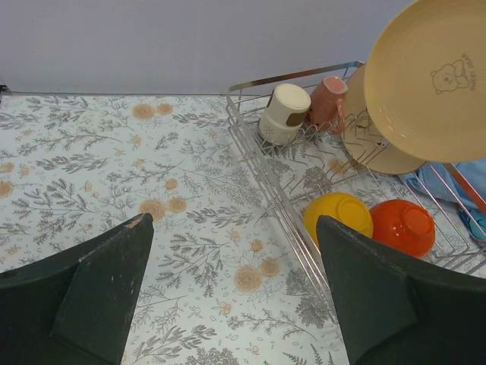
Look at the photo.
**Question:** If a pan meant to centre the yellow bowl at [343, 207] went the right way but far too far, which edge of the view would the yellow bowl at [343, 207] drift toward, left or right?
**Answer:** left

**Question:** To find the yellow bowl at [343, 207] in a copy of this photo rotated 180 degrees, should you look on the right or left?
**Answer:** left

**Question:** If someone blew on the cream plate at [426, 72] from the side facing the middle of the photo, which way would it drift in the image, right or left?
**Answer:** right

